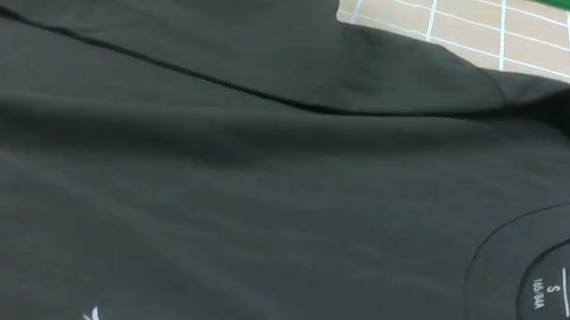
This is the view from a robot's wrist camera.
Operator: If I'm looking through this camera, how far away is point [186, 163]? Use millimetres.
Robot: Around 381 millimetres.
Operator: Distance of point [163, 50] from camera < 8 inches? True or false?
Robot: False.
